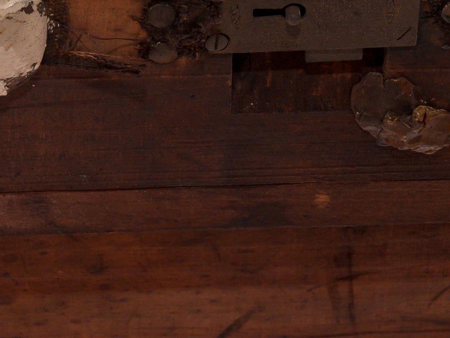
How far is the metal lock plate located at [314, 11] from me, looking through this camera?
37.8 centimeters.

